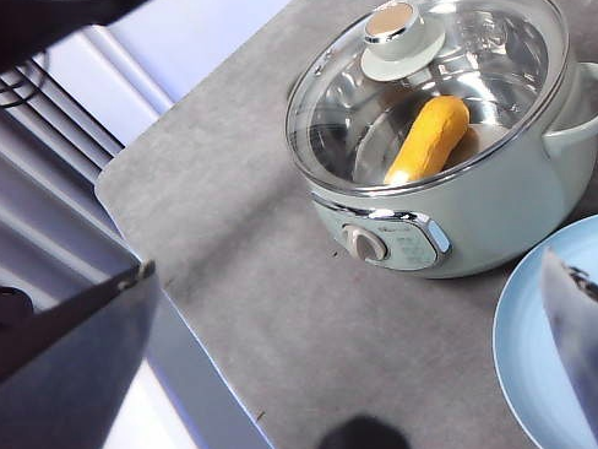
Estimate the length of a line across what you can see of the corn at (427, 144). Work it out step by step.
Actual span ≈ 3.7 cm
Edges: (409, 133), (447, 156)
Apparent span = √((447 − 409)² + (156 − 133)²) = 44 px
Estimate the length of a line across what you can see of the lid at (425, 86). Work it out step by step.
Actual span ≈ 22.1 cm
Edges: (298, 165), (555, 6)
Apparent span = √((555 − 298)² + (165 − 6)²) = 302 px
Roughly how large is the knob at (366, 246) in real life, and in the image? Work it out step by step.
Actual span ≈ 3.5 cm
Edges: (342, 234), (385, 256)
Apparent span = √((385 − 342)² + (256 − 234)²) = 48 px
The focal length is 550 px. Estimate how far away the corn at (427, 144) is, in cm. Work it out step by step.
Distance = focal length × actual span ÷ apparent span = 550 × 3.7 ÷ 44 = 46.2 cm
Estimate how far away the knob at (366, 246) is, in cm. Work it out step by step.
Distance = focal length × actual span ÷ apparent span = 550 × 3.5 ÷ 48 = 40.1 cm
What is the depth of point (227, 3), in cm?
145.9
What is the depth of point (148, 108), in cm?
152.1
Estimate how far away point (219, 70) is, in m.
0.900
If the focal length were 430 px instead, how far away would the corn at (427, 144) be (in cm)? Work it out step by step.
Distance = focal length × actual span ÷ apparent span = 430 × 3.7 ÷ 44 = 36.2 cm
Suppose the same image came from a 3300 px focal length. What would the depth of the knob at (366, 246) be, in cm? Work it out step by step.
Distance = focal length × actual span ÷ apparent span = 3300 × 3.5 ÷ 48 = 240.6 cm
